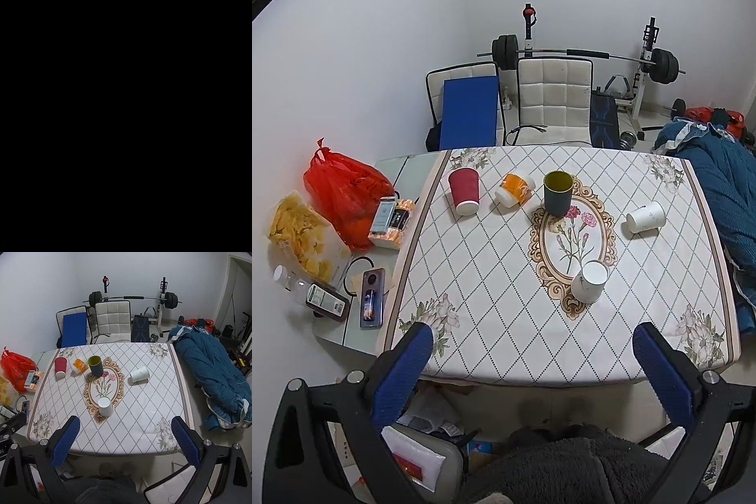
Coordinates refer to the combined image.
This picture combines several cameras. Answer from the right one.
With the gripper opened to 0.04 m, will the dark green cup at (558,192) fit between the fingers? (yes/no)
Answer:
no
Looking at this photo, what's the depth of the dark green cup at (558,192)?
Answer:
approximately 0.538 m
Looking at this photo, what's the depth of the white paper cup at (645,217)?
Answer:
approximately 0.552 m
